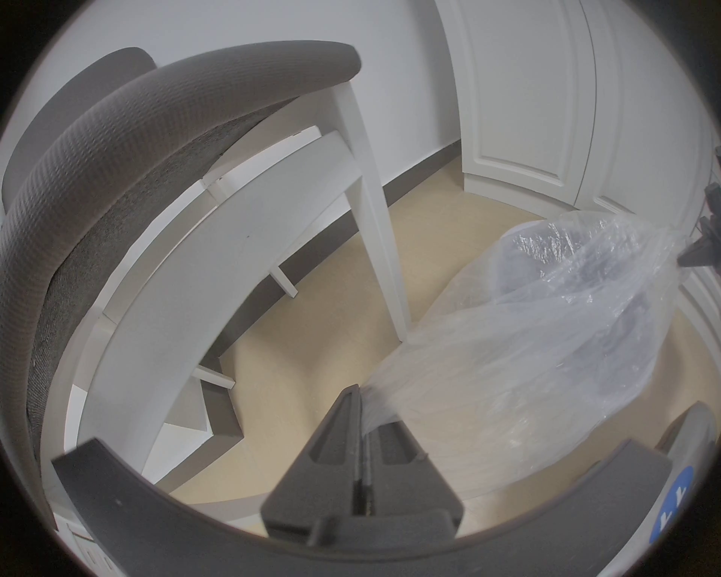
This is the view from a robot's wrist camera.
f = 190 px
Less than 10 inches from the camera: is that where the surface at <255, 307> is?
No
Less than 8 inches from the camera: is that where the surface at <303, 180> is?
Yes
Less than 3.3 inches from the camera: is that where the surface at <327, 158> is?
No
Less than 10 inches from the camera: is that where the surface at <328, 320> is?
No
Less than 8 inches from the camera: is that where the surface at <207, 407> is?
No
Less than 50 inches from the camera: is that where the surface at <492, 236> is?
Yes
